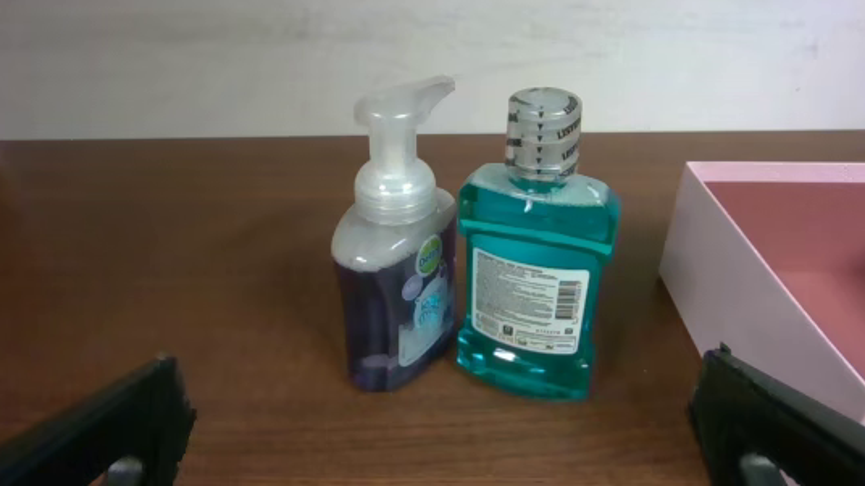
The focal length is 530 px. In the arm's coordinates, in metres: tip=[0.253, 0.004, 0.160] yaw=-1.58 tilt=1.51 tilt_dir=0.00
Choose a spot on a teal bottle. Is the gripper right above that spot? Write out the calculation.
Teal bottle: pixel (538, 212)
Spot straight below the gripper: below the image
Error right in the image ≈ 0.041 m
Error up in the image ≈ 0.135 m
Image right, in the arm's axes = (cos(yaw), sin(yaw)) = (cos(-1.58), sin(-1.58)) = (-0.009, -1.000)
Image up, in the arm's axes = (-sin(yaw), cos(yaw)) = (1.000, -0.009)
Move = error right × image right + error up × image up = 0.041 × (-0.009, -1.000) + 0.135 × (1.000, -0.009) = (0.135, -0.042) m
Target = tip + move = (0.253, 0.004) + (0.135, -0.042) = (0.388, -0.038) m
Length of the move = √(0.135² + (-0.042)²) = 0.141 m
Lined up (within 0.02 m)? 0.141 ≥ 0.02, so no
